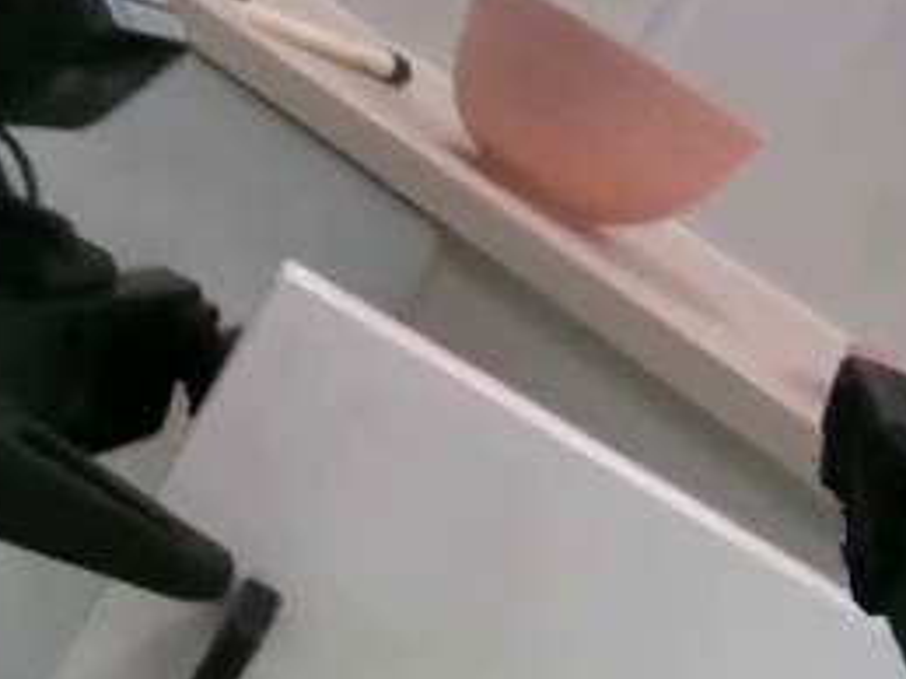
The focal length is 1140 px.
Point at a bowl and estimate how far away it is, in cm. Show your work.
Pixel: (610, 145)
Edge pixels: (460, 53), (701, 195)
Size in pixels = sqrt((701 - 460)^2 + (195 - 53)^2) = 280 px
Real size ≈ 12.3 cm
Distance from the camera = focal length * real size / size in pixels = 1140 * 12.3 / 280 = 50.1 cm
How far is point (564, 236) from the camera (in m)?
0.438
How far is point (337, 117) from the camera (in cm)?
45.9
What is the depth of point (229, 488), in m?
0.275
